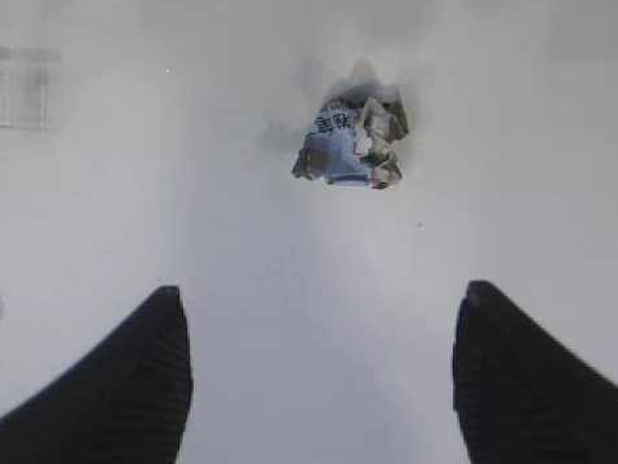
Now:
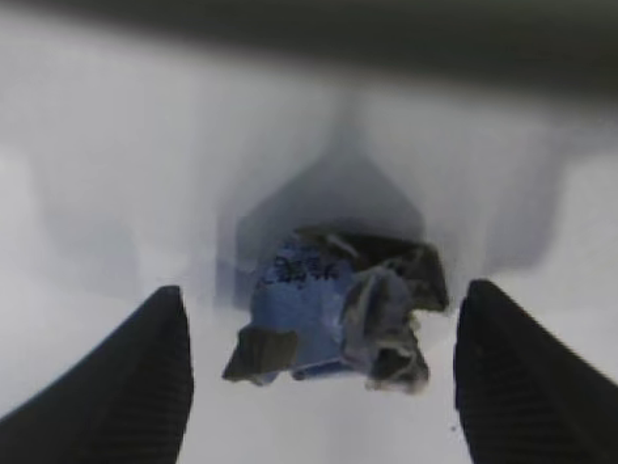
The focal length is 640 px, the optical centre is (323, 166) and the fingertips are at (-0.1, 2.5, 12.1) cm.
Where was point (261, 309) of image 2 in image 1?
[309, 145]
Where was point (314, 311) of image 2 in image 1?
[338, 147]
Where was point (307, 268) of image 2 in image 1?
[333, 122]
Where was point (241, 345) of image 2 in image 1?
[300, 157]
